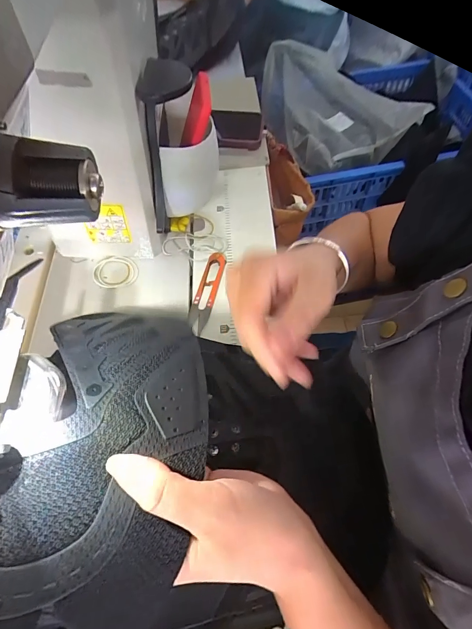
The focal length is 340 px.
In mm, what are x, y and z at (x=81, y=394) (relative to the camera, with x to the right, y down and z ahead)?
(-87, 45, 193)

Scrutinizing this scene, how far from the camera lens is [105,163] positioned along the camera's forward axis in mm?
333

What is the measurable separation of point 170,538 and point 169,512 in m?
0.016

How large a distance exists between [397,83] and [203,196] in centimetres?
94.8

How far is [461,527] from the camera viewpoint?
204 millimetres

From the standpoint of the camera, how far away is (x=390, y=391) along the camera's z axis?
27.8cm

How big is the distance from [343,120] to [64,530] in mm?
980

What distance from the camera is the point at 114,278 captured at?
0.433m

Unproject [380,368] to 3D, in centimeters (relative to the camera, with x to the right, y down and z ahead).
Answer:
(12.4, 4.6, 29.4)

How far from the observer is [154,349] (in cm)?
23.0

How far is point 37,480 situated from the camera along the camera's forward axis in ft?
0.540

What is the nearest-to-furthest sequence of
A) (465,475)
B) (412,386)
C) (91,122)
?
(465,475) < (412,386) < (91,122)

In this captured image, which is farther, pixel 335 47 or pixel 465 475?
pixel 335 47

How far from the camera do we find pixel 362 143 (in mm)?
816

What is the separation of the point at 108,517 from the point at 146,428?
45mm

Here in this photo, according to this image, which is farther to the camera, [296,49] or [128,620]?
[296,49]

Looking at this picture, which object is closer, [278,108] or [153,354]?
[153,354]

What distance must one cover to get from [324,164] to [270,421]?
26.14 inches

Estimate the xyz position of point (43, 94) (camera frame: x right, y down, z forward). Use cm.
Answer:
(-15.4, -17.6, 27.3)

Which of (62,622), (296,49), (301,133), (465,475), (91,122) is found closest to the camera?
(62,622)

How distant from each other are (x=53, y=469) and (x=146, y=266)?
0.314m

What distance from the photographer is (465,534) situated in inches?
7.91

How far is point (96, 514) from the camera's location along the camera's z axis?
164 mm
